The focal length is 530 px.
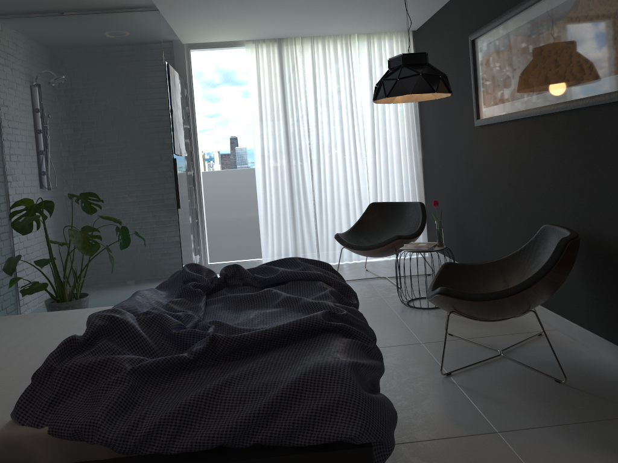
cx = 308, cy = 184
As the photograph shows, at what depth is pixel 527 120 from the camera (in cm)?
348

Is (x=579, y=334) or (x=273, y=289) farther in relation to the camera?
(x=579, y=334)

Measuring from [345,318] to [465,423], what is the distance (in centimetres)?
75

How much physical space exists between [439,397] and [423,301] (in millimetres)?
1656

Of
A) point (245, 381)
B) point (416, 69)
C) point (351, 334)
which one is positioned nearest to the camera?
point (245, 381)

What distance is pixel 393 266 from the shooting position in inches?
217

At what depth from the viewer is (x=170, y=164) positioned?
4.59 meters

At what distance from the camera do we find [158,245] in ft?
15.1

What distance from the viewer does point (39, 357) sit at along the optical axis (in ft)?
7.20

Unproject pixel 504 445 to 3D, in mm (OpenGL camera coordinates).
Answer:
(761, -1019, -2073)

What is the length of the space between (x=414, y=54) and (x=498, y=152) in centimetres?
95

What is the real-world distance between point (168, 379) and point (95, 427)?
269mm

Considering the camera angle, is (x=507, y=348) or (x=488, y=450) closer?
(x=488, y=450)

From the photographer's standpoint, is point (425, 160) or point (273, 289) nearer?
point (273, 289)

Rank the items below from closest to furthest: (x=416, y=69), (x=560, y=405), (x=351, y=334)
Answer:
(x=351, y=334), (x=560, y=405), (x=416, y=69)

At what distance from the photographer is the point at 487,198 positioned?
13.9ft

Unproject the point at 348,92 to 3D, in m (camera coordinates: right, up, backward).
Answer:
(0.43, 1.00, -5.83)

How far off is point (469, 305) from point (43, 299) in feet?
11.9

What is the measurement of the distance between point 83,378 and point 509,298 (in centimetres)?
191

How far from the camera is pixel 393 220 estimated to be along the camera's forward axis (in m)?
5.28

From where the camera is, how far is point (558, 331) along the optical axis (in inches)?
129

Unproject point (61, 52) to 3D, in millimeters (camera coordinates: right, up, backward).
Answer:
(-2078, 1104, -4482)

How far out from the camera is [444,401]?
2.47 m
